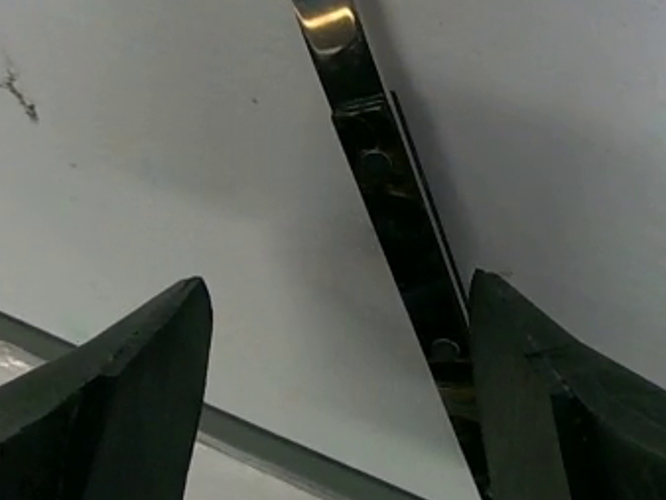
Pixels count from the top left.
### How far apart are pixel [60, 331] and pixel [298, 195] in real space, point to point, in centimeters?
I'd say 8.7 centimeters.

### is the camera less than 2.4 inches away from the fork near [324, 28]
No.

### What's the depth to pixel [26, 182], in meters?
Maybe 0.187 meters.

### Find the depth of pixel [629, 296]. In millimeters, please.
Roughly 157 millimeters.

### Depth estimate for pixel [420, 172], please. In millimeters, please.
It's 152 millimeters away.

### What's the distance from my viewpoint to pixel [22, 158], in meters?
The depth is 0.183 meters.

